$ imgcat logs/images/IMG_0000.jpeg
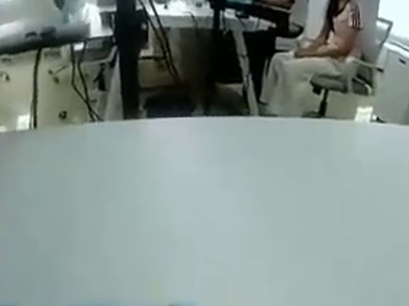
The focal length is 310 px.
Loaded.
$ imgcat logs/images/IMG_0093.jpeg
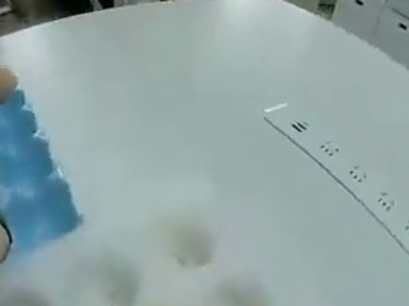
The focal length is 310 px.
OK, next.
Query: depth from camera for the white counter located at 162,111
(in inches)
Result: Roughly 12.5 inches from the viewpoint.
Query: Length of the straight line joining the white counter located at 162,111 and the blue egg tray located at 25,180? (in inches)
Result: Straight line: 6.4 inches.
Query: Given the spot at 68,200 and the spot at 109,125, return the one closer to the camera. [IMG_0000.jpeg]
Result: Should be the spot at 68,200.
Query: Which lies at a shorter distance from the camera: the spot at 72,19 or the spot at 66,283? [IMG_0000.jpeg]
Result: It looks like the spot at 66,283 is nearer.
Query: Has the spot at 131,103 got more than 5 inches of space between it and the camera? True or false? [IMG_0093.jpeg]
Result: True
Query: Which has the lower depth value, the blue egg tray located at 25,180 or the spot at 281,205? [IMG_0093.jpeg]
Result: Looks like the blue egg tray located at 25,180.
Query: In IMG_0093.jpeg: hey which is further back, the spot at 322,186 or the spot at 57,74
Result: The spot at 57,74, by depth.
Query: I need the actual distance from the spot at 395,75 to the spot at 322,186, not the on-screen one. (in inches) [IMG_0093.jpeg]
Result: Best guess: 19.4 inches.
